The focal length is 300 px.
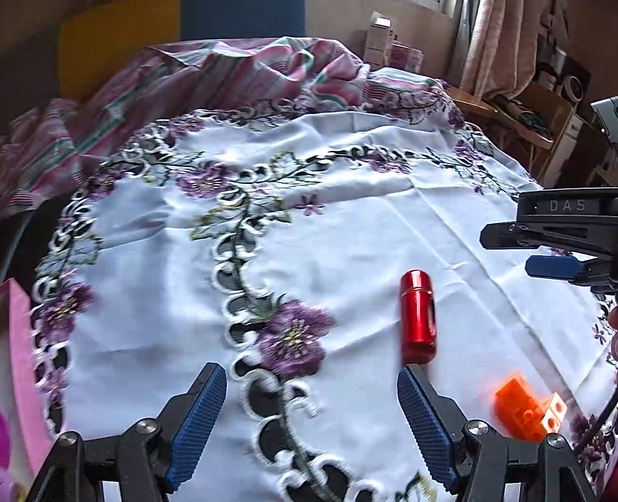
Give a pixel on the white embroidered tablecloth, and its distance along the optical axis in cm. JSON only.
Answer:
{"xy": [361, 203], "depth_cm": 30.3}

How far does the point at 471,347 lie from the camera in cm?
18.9

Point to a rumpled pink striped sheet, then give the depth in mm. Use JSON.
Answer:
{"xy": [217, 74], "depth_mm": 436}

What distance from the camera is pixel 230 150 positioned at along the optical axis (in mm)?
365

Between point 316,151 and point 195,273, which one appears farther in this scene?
point 316,151

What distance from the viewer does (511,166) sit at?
1.533 ft

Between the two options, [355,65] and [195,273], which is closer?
[195,273]

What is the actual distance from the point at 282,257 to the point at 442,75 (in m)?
1.577

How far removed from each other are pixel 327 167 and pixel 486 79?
1368 millimetres

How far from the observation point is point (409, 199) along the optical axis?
320 millimetres

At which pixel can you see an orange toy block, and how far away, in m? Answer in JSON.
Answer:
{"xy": [529, 411], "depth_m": 0.129}

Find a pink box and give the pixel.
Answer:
(21, 332)

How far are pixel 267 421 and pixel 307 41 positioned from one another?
751mm

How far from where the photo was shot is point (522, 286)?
24.2 cm

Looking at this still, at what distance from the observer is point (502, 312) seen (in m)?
0.216

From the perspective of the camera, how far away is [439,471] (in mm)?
60

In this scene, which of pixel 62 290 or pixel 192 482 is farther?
pixel 62 290

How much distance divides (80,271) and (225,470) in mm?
203

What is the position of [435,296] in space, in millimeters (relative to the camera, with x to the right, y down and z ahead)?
(103, 35, 223)

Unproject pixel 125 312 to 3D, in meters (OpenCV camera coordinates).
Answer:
(-0.134, 0.040, 0.181)

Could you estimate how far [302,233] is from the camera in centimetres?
26.1
